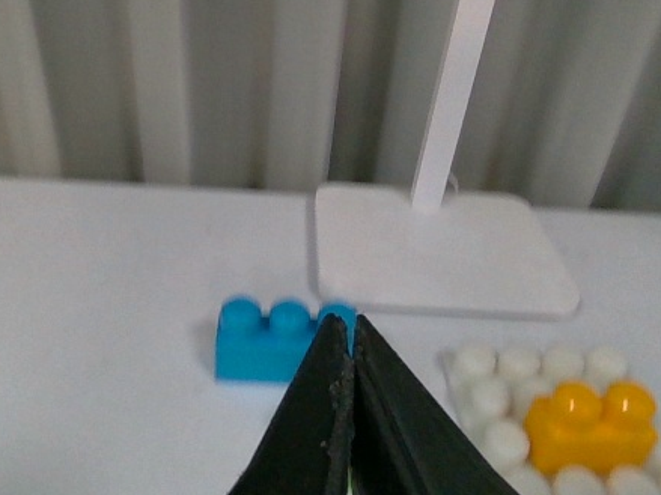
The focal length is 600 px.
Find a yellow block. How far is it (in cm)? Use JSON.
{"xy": [574, 428], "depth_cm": 34.3}
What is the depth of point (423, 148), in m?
0.563
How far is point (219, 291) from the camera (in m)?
0.506
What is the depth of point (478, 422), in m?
0.386
